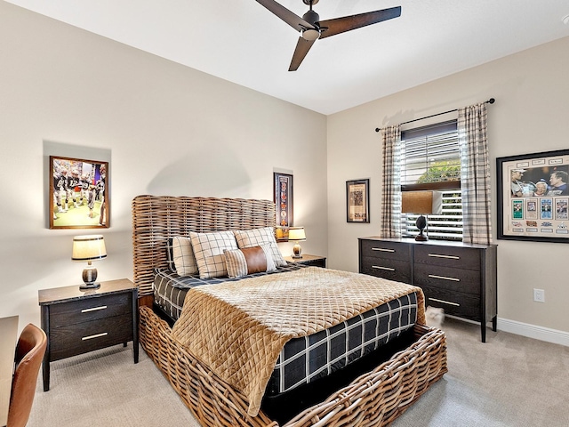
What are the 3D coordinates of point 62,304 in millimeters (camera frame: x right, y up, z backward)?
(-1653, -679, -2219)

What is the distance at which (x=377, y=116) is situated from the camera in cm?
440

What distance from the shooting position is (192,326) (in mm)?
1991

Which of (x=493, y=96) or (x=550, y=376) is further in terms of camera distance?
(x=493, y=96)

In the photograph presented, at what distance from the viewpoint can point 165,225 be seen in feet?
10.2

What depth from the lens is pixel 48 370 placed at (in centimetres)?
212

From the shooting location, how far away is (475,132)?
133 inches

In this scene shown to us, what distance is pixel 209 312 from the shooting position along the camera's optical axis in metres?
1.89

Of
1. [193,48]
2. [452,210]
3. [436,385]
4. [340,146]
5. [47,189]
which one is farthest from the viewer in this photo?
[340,146]

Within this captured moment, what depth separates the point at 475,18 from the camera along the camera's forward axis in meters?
2.58

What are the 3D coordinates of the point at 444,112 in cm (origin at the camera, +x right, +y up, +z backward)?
(198, 124, -367)

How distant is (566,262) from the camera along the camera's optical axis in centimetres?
287

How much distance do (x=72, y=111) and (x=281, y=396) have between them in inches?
115

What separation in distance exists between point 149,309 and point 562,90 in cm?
448

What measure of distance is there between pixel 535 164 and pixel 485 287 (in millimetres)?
1357

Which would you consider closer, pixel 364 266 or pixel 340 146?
pixel 364 266

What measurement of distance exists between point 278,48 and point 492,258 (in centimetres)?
313

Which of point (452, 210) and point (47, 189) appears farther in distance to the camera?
point (452, 210)

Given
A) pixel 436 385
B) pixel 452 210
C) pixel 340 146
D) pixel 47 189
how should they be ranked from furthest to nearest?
1. pixel 340 146
2. pixel 452 210
3. pixel 47 189
4. pixel 436 385

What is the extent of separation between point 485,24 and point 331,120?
260 centimetres

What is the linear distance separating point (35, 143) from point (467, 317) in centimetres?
432

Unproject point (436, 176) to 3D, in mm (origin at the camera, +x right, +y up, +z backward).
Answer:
(1954, 473, -3816)

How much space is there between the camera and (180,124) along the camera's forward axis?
3.39 meters
